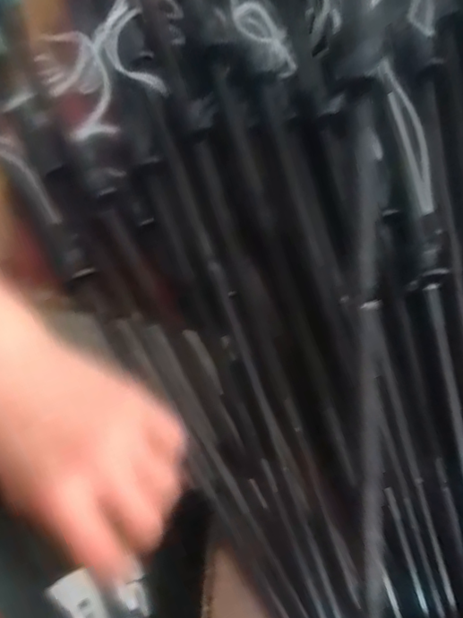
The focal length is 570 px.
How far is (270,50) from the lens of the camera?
47.2 cm

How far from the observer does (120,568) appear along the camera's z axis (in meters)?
0.26

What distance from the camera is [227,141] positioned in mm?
457

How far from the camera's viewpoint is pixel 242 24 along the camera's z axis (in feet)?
1.53

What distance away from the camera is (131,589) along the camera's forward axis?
35.6cm

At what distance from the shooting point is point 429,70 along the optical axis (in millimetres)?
455

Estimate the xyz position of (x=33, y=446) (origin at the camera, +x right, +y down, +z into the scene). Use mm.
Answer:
(-87, 61, 234)

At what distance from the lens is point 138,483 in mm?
244

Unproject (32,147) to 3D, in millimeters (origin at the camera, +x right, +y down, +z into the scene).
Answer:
(-146, -106, 451)

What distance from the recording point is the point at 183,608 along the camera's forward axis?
1.385 ft

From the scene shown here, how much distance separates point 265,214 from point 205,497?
0.21 meters

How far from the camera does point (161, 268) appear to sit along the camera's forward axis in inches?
17.12

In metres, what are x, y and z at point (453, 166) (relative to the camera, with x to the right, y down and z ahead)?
(0.147, -0.084, 0.435)

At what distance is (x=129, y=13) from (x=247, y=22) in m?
0.09
